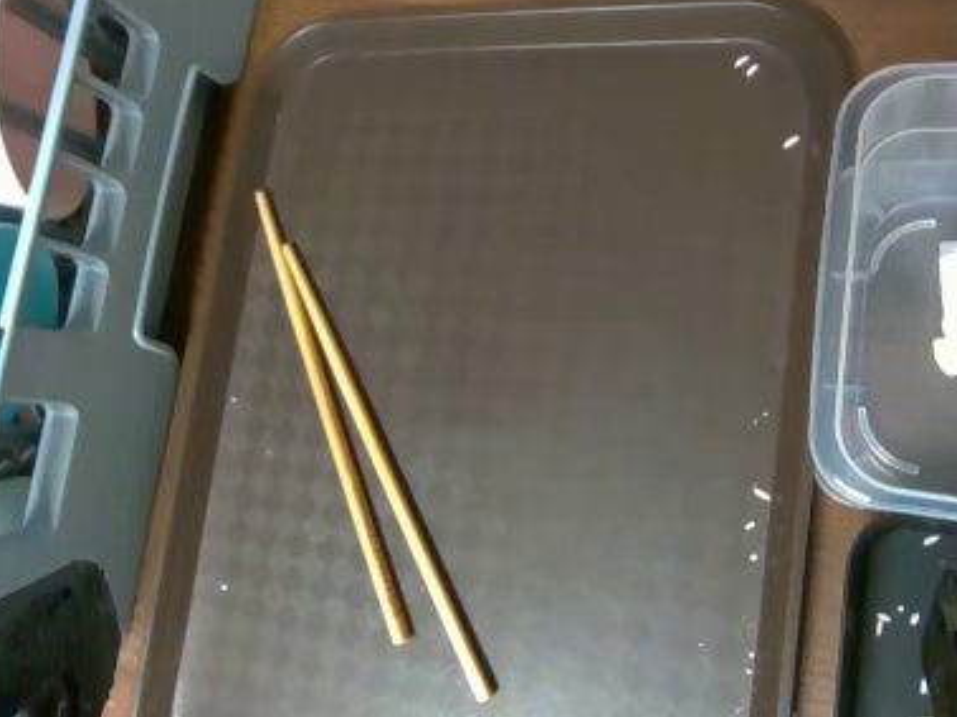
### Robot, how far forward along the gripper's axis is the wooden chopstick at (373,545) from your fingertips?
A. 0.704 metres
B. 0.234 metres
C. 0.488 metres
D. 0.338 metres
B. 0.234 metres

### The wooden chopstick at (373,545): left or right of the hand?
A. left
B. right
A. left

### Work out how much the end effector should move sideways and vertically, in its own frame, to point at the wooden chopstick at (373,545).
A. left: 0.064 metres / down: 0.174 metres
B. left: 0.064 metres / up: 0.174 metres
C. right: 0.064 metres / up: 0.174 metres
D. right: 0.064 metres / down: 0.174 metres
A. left: 0.064 metres / down: 0.174 metres

